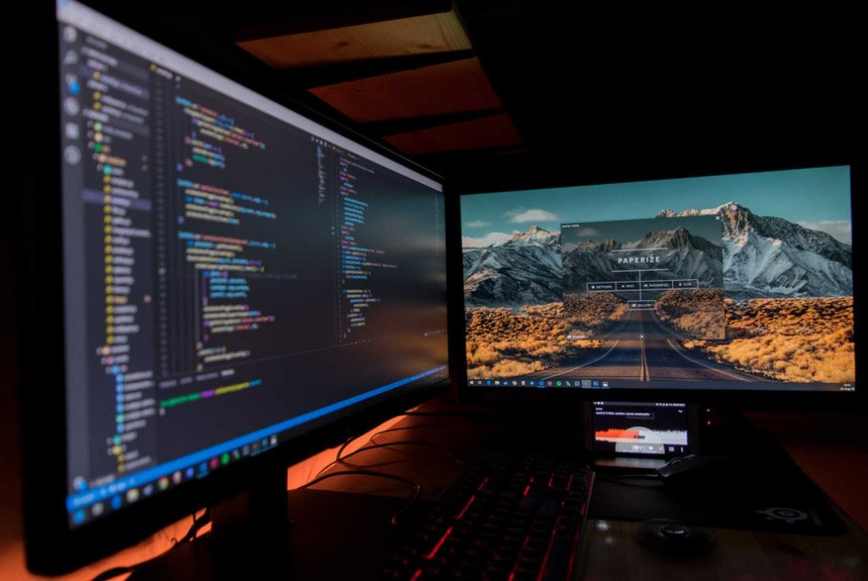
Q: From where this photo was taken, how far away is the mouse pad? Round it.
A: 0.72 m
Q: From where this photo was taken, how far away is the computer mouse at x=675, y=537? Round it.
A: 0.62 m
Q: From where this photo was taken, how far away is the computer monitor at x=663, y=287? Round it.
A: 0.93 m
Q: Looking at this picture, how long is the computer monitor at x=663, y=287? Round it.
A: 0.57 m
